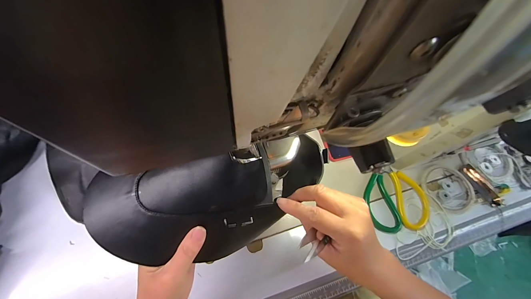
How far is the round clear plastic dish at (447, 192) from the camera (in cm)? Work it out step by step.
Endpoints: (427, 167), (469, 208)
True span ≈ 10.7 cm
Span in pixels = √((469 - 427)² + (208 - 167)²) = 59 px
Focal length ≈ 240 px
Distance from the camera = focal length × true span / span in pixels = 240 × 10.7 / 59 = 43.5 cm
